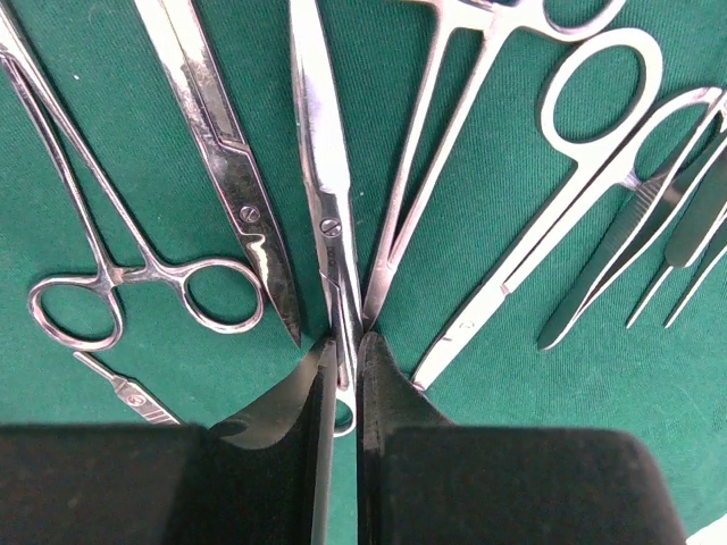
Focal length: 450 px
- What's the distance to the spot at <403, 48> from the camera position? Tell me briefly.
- It's roughly 91 millimeters from the lens.
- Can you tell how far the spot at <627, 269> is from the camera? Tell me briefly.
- Somewhere near 138 millimeters.
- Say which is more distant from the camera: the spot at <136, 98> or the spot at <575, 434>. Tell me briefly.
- the spot at <136, 98>
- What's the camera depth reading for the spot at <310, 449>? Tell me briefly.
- Depth: 71 millimeters.
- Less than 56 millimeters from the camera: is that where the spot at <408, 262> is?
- No
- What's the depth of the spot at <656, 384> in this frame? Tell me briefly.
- I'd estimate 181 millimeters.
